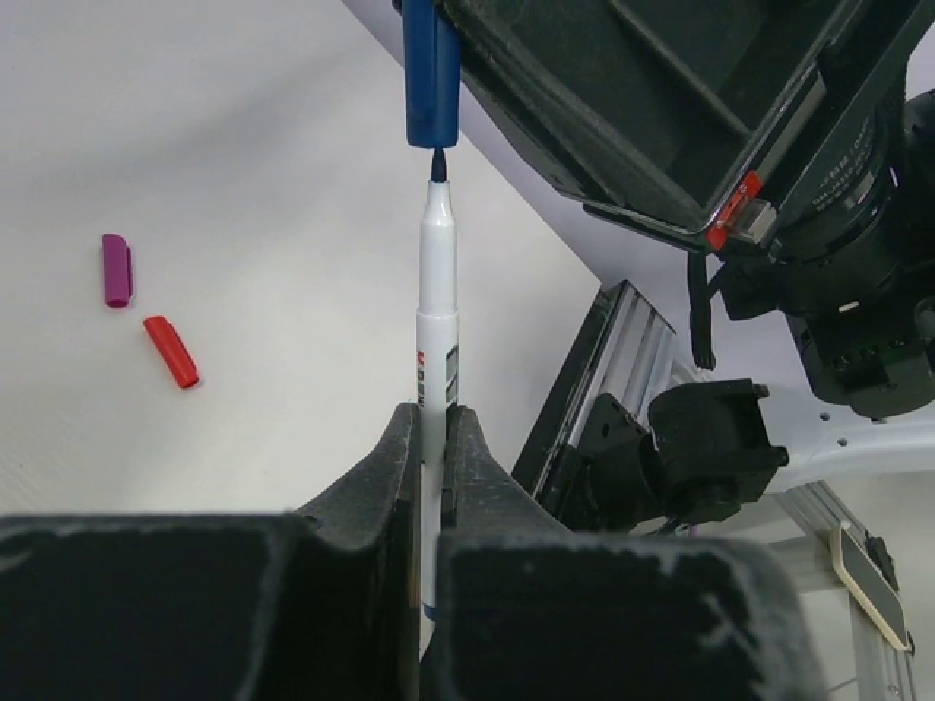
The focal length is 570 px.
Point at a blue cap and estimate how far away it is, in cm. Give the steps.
Pixel: (430, 40)
Edges: (406, 74), (460, 73)
Size in pixels = √((460 − 406)² + (74 − 73)²) = 54 px
True size ≈ 1.1 cm
Distance from the camera = focal length × true size ÷ size in pixels = 570 × 1.1 ÷ 54 = 11.6 cm
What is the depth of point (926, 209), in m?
0.209
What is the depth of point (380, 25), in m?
0.607
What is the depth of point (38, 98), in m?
0.331
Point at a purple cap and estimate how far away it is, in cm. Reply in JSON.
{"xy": [119, 259], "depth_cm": 30.9}
